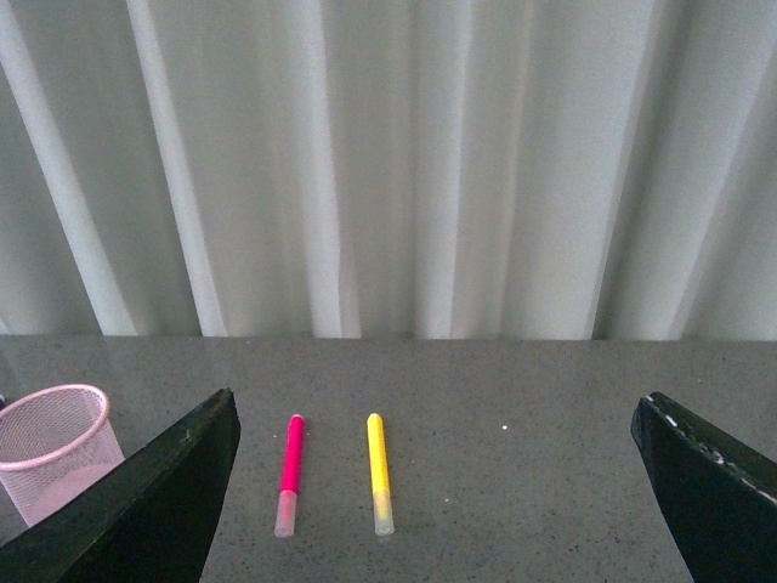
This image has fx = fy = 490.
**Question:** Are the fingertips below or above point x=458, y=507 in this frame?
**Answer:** In the frame, the fingertips are above point x=458, y=507.

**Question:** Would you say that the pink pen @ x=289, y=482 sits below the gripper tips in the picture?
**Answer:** Yes.

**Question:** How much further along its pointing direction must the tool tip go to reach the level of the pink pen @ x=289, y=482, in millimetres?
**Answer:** 210 mm.

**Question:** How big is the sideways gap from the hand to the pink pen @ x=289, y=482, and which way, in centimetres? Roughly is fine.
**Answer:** Estimate: 10 cm left.

